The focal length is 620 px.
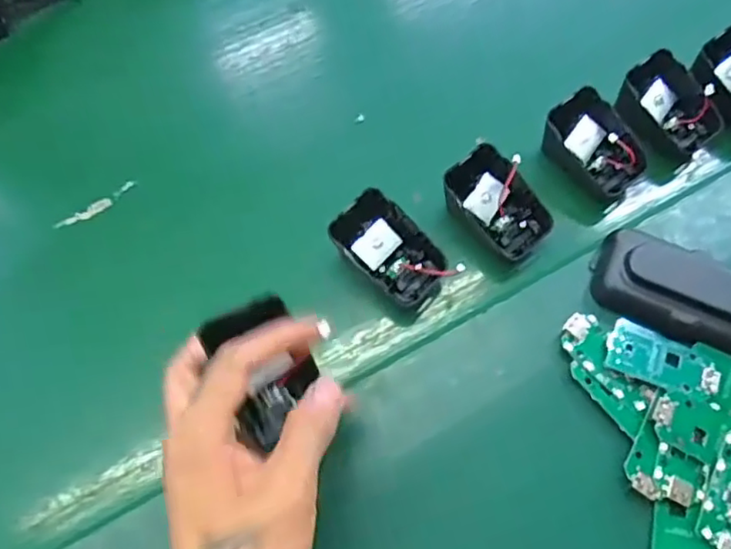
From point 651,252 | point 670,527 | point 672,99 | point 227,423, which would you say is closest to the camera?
point 227,423

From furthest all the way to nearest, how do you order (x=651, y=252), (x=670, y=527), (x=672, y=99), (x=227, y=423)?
(x=672, y=99) > (x=651, y=252) > (x=670, y=527) > (x=227, y=423)

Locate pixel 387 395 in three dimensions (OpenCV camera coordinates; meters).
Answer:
(0.013, 0.070, 0.355)

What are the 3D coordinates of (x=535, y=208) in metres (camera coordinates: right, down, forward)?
(0.108, -0.042, 0.384)

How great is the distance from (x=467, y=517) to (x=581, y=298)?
0.14 metres

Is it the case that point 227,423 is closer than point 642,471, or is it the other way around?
point 227,423

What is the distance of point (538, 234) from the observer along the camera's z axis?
15.18 inches

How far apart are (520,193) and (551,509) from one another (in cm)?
18.8

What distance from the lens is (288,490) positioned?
0.25 metres

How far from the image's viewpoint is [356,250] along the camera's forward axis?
38.2 cm

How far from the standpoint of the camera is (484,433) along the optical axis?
0.35 m

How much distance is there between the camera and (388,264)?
0.38 meters

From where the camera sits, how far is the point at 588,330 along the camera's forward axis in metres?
0.35

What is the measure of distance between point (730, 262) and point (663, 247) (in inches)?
1.91

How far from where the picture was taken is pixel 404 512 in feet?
1.11

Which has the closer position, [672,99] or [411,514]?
[411,514]

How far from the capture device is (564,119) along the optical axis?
1.279 feet

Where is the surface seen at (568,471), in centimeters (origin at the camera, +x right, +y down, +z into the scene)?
(11.4, 11.0, 33.7)

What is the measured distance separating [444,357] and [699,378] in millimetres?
145

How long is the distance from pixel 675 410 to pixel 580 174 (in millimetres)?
159

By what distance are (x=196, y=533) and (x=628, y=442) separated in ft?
0.75

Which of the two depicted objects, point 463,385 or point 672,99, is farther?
point 672,99

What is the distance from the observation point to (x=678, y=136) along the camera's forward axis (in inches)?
15.95
